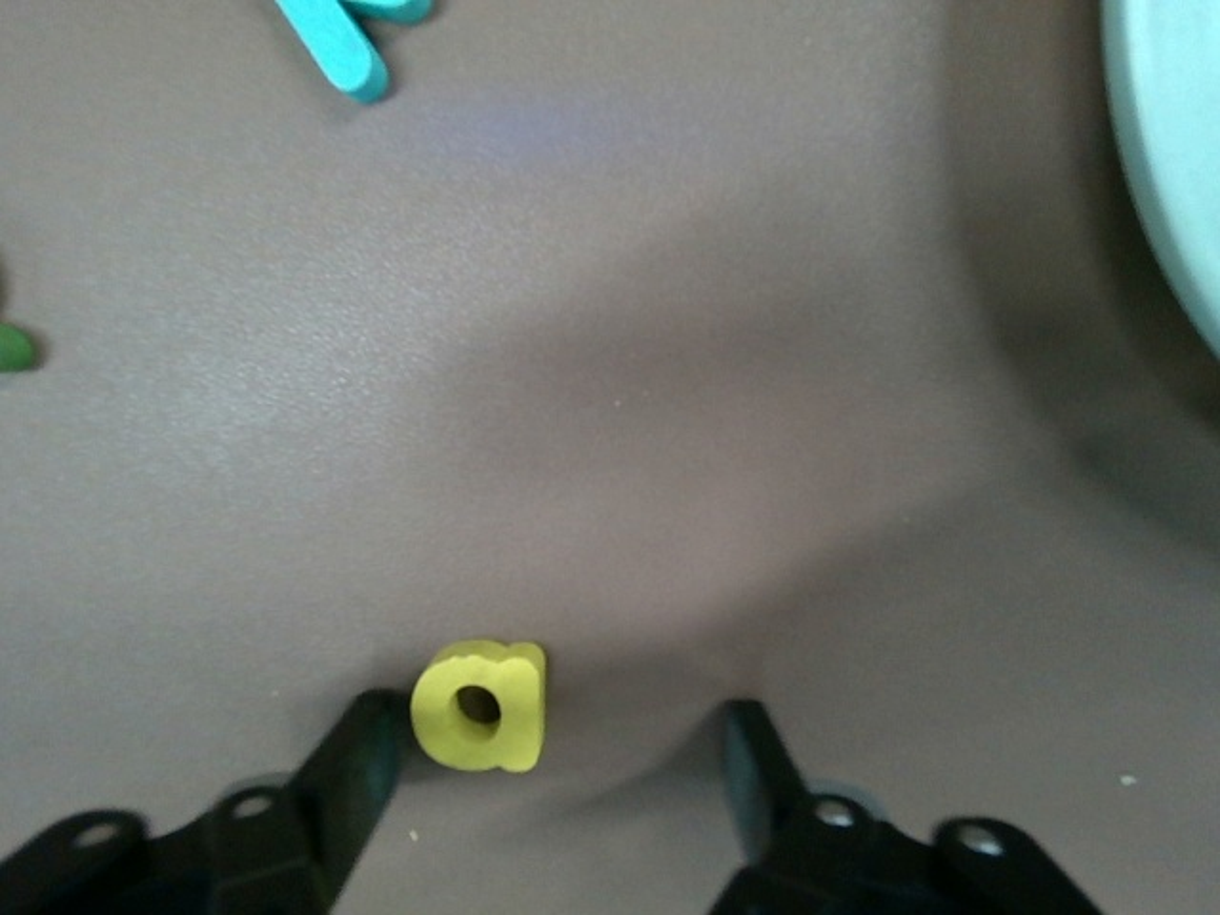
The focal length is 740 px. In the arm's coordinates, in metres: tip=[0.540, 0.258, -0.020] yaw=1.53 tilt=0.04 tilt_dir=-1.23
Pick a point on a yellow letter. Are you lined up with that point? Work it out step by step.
Yellow letter: at (481, 706)
Where the gripper would land: (566, 729)
Error right in the image ≈ -0.016 m
Error up in the image ≈ 0.012 m
Image right, in the arm's axes = (cos(yaw), sin(yaw)) = (cos(1.53), sin(1.53)) = (0.041, 0.999)
Image up, in the arm's axes = (-sin(yaw), cos(yaw)) = (-0.999, 0.041)
Move = error right * image right + error up * image up = -0.016 * (0.041, 0.999) + 0.012 * (-0.999, 0.041) = (-0.013, -0.015) m
Target = tip + move = (0.540, 0.258) + (-0.013, -0.015) = (0.527, 0.243) m
Length of the move = sqrt((-0.013)^2 + (-0.015)^2) = 0.01985 m
Lined up (within 0.02 m)? 0.01985 < 0.02, so yes
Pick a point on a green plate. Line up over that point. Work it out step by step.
Green plate: at (1173, 153)
Where the gripper would land: (566, 729)
Error right in the image ≈ 0.094 m
Error up in the image ≈ 0.110 m
Image right, in the arm's axes = (cos(yaw), sin(yaw)) = (cos(1.53), sin(1.53)) = (0.041, 0.999)
Image up, in the arm's axes = (-sin(yaw), cos(yaw)) = (-0.999, 0.041)
Move = error right * image right + error up * image up = 0.094 * (0.041, 0.999) + 0.110 * (-0.999, 0.041) = (-0.106, 0.098) m
Target = tip + move = (0.540, 0.258) + (-0.106, 0.098) = (0.434, 0.356) m
Length of the move = sqrt((-0.106)^2 + 0.098^2) = 0.144 m
Lined up already (within 0.02 m)? 0.144 >= 0.02, so no
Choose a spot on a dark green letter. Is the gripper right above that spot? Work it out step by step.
Dark green letter: at (12, 347)
Where the gripper would land: (566, 729)
Error right in the image ≈ -0.099 m
Error up in the image ≈ 0.085 m
Image right, in the arm's axes = (cos(yaw), sin(yaw)) = (cos(1.53), sin(1.53)) = (0.041, 0.999)
Image up, in the arm's axes = (-sin(yaw), cos(yaw)) = (-0.999, 0.041)
Move = error right * image right + error up * image up = -0.099 * (0.041, 0.999) + 0.085 * (-0.999, 0.041) = (-0.089, -0.095) m
Target = tip + move = (0.540, 0.258) + (-0.089, -0.095) = (0.451, 0.163) m
Length of the move = sqrt((-0.089)^2 + (-0.095)^2) = 0.130 m
Lined up (within 0.02 m)? 0.130 >= 0.02, so no
